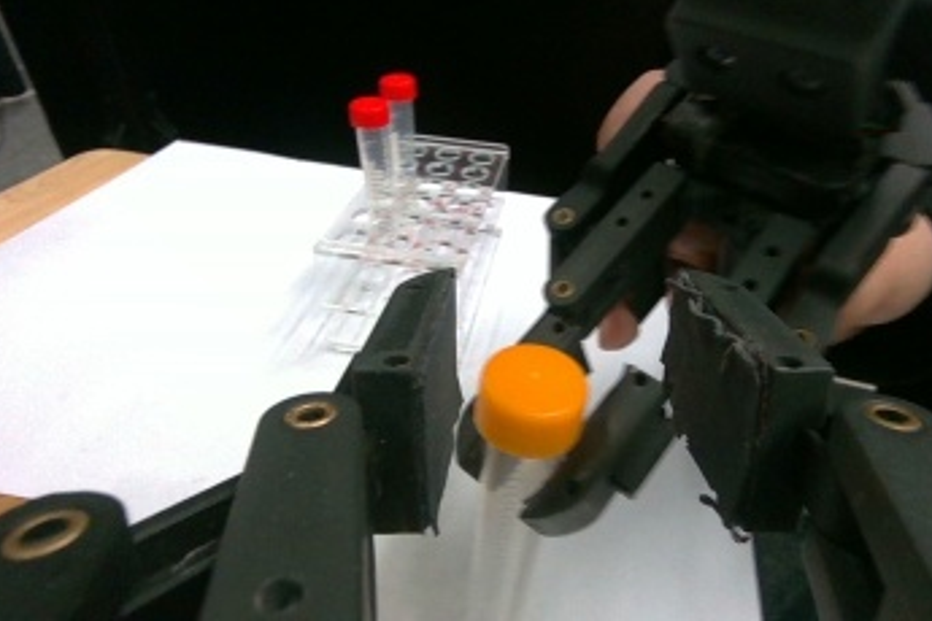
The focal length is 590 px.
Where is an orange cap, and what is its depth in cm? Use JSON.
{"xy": [533, 384], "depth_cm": 11.1}
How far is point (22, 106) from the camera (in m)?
2.123
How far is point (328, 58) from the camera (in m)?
1.028
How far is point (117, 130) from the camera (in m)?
1.320
